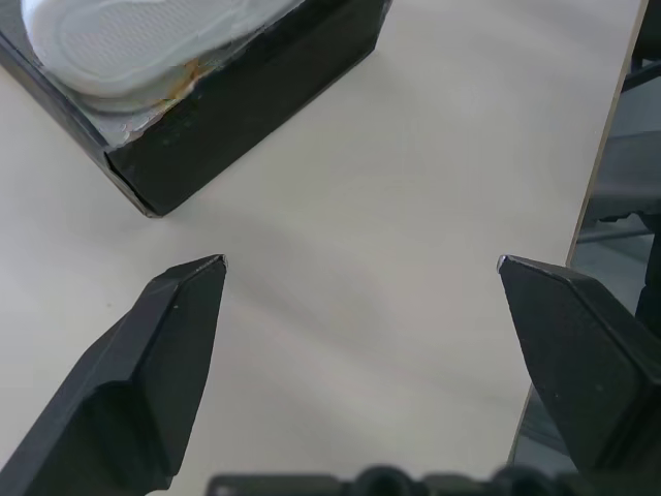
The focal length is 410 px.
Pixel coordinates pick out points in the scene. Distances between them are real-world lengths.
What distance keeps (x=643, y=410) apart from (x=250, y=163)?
18.8 cm

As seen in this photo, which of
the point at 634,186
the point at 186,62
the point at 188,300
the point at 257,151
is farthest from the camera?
the point at 634,186

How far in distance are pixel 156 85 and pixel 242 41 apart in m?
0.035

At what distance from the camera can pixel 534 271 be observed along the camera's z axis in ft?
0.291

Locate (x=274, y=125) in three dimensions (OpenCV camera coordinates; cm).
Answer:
(-3.0, -6.8, 22.1)

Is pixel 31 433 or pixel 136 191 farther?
pixel 136 191

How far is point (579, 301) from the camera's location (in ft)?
0.239

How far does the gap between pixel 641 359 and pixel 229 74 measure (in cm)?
15.0

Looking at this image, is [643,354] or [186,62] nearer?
[643,354]

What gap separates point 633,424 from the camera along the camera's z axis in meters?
0.062

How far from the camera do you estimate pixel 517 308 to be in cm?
9.6

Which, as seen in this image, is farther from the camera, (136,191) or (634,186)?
(634,186)

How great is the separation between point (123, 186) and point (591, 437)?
170 mm

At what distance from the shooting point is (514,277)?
9.8 cm

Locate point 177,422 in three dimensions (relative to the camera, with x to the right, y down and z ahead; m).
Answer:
(-0.027, 0.030, 0.071)

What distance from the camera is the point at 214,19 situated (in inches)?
5.50

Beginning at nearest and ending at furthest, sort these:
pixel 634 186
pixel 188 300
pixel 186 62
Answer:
1. pixel 188 300
2. pixel 186 62
3. pixel 634 186

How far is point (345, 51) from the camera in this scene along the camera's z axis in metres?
0.220

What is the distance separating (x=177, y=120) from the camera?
148 mm

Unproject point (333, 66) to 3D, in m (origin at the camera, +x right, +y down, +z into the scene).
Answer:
(0.002, -0.101, 0.223)

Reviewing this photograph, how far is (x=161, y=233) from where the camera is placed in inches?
7.64
